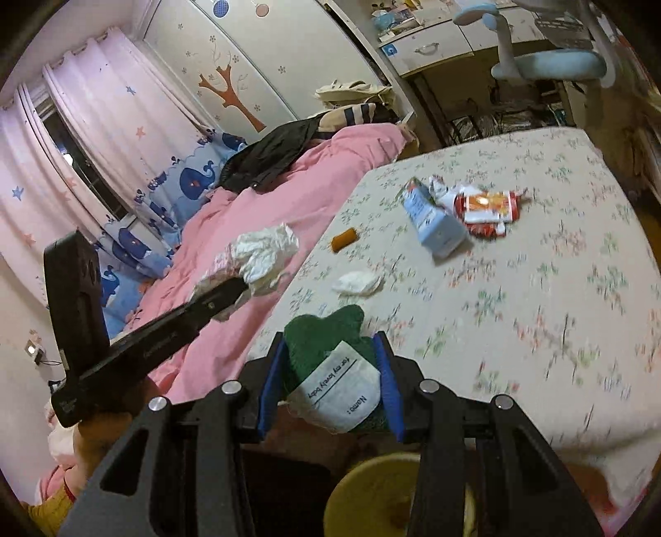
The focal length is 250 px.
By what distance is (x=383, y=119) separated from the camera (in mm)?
868

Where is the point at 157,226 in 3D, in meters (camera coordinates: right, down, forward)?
(-1.037, -0.304, 1.248)

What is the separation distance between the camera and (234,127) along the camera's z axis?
1526mm

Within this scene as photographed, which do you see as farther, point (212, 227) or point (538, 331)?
point (212, 227)

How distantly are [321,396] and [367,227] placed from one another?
35.3cm

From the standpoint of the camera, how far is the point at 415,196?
28.2cm

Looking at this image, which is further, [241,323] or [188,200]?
[188,200]

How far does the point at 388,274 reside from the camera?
1.000 ft

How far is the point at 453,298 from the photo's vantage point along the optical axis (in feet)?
0.74

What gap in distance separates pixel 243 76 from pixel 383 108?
97.4cm

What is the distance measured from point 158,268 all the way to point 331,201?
1078 mm

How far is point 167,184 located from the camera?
1.27 m

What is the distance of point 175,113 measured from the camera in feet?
3.92

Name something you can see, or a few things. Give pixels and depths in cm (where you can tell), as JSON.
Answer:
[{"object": "red-orange snack wrapper", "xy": [488, 206], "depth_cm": 25.3}, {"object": "white label", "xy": [334, 371], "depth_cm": 9.8}, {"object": "yellow bin", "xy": [372, 496]}, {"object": "white tissue", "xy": [357, 283], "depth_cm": 30.7}, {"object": "blue milk carton", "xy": [434, 223], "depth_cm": 24.0}]

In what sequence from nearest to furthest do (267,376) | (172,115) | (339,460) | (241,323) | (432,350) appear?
(267,376) → (432,350) → (241,323) → (339,460) → (172,115)

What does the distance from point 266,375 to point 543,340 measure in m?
0.19

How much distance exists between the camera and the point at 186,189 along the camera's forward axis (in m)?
1.36

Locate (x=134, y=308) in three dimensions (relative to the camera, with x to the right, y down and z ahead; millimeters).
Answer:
(-1086, 170, 1097)
